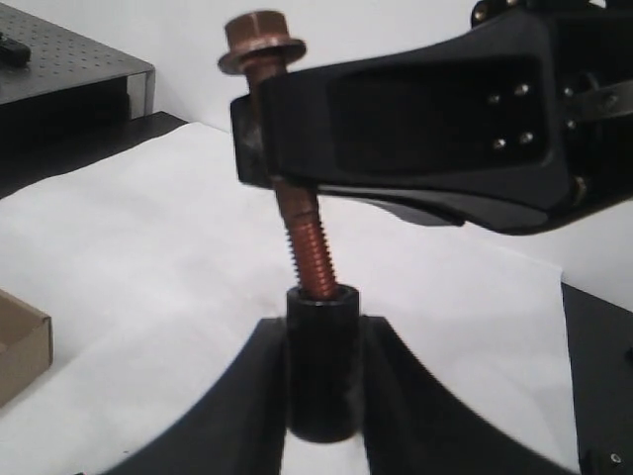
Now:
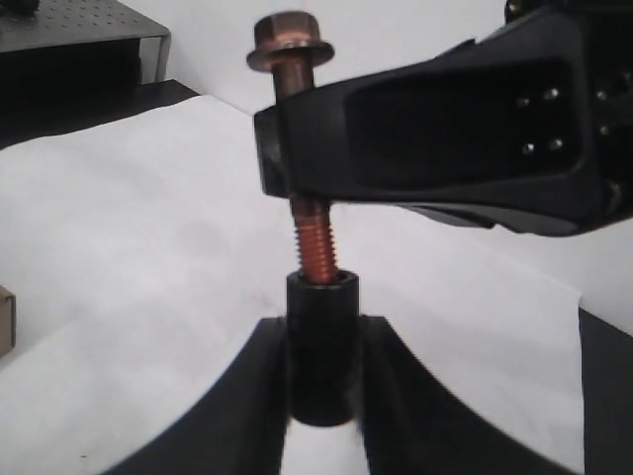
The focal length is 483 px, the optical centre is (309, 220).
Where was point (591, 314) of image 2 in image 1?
[573, 286]
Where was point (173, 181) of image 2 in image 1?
[173, 205]
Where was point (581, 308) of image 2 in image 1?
[563, 283]
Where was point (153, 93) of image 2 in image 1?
[144, 126]
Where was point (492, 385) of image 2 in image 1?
[484, 359]
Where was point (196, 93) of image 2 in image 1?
[184, 121]
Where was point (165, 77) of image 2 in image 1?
[153, 110]
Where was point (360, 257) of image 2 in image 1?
[353, 257]
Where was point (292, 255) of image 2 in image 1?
[290, 261]
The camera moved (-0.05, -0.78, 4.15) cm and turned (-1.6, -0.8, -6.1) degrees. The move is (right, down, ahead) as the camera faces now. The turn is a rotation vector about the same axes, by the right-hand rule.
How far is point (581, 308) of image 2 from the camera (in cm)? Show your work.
Match in image 1: (563, 283)
Lens distortion: small
Without the rotation = (563, 283) rotated by (1.6, 0.8, 6.1) degrees = (563, 297)
Parallax in x = 563 - 581 = -18 px
Pixels from centre = 563 - 309 = 254 px
Depth = (focal length · move right - pixels from centre · move ahead) / parallax = (483 · (-0.05) - 254 · 4.15) / (-18) = (-24.15 - 1054.1) / (-18) = -1078.25 / (-18) = 59.9 cm
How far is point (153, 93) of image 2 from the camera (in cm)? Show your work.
Match in image 1: (144, 126)
Lens distortion: small
Without the rotation = (144, 126) rotated by (1.6, 0.8, 6.1) degrees = (162, 96)
Parallax in x = 162 - 153 = 9 px, too small to triangulate
Depth by eye ≈ 68.8 cm
